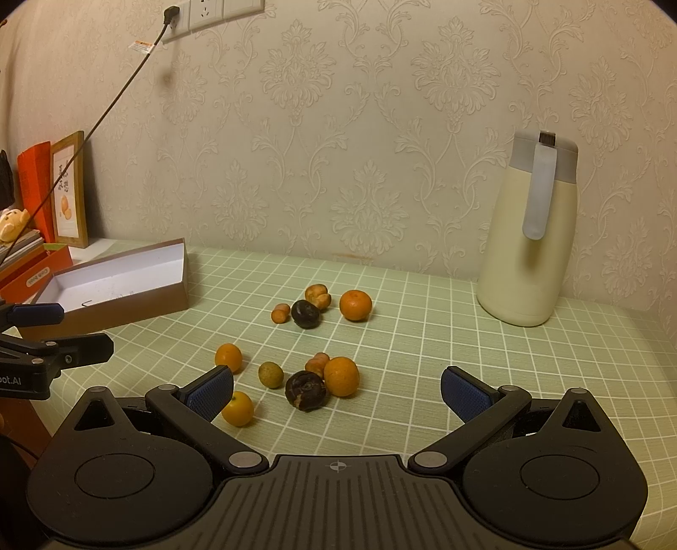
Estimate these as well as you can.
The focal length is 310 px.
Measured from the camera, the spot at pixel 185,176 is 0.616m away.
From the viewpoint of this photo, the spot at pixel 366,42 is 0.397m away.
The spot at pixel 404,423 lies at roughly 0.288m from the camera.
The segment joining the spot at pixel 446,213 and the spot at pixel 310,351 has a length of 0.329m.
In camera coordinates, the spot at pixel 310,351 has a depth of 0.380m.
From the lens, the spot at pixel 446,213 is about 0.508m away.
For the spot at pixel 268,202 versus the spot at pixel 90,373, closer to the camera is the spot at pixel 90,373.
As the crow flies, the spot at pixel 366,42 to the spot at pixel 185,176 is 0.466m.
